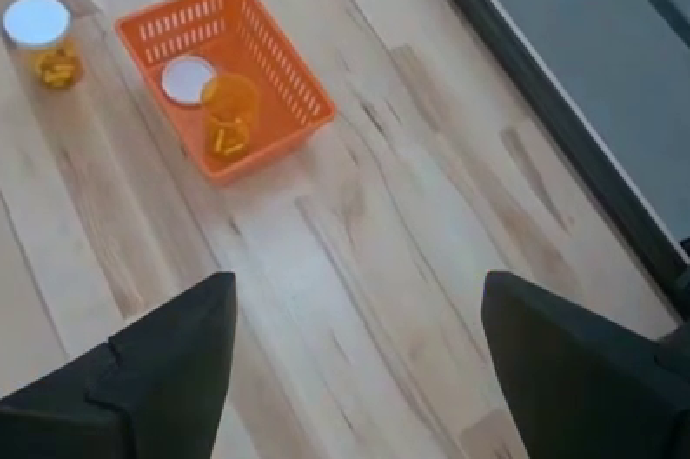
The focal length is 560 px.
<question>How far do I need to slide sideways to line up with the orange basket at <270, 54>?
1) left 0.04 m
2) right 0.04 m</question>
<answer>1) left 0.04 m</answer>
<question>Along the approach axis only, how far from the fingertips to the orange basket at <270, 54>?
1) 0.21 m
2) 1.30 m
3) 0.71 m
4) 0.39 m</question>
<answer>4) 0.39 m</answer>
